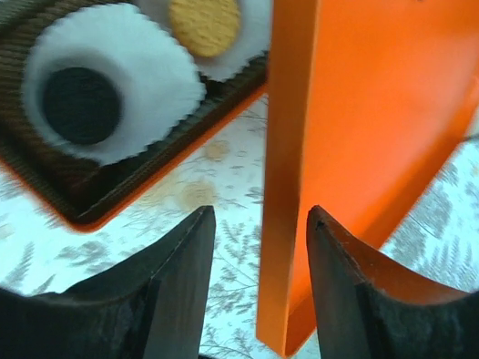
Question: How far in front of the end effector tip, along its axis, is the black cookie @ 82,98?
Answer: about 0.098 m

Question: Is the black cookie @ 82,98 within 0.05 m of the gripper's line of approach?
Answer: no

